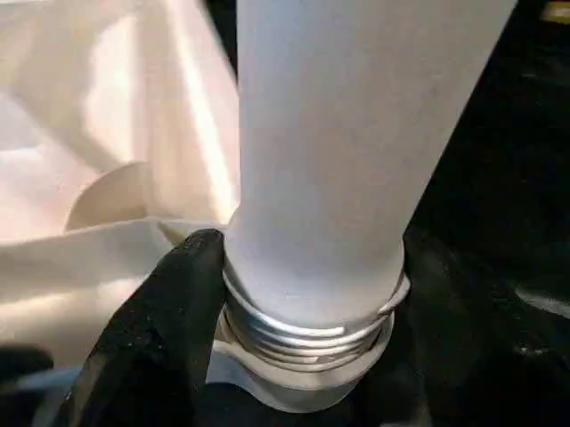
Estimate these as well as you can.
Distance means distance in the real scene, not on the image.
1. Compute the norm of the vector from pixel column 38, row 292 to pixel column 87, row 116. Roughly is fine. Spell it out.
Thirteen centimetres
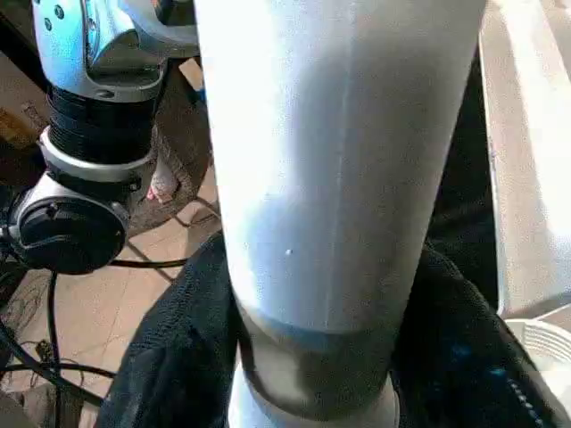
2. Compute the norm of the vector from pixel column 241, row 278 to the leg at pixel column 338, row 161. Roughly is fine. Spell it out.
Three centimetres
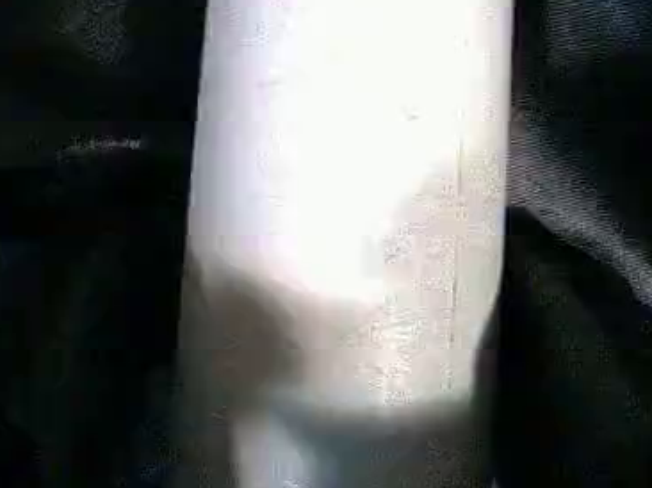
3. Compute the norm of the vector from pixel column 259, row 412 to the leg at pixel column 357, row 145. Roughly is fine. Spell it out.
Three centimetres
